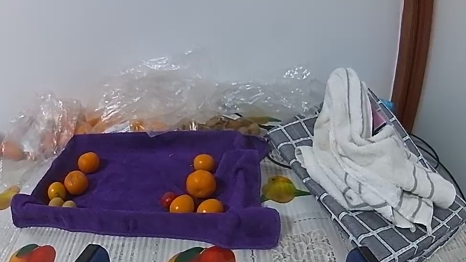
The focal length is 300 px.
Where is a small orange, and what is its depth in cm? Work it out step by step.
Position in the image: (202, 183)
Edge pixels: (185, 184), (216, 184)
Size in pixels = 216 − 185 = 31 px
True size ≈ 4.3 cm
Distance from the camera = focal length × true size / size in pixels = 300 × 4.3 / 31 = 41.6 cm
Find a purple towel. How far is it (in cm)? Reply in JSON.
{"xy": [140, 166], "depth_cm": 50.0}
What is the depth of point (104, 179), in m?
0.473
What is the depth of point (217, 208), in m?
0.382
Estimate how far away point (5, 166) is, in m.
0.518
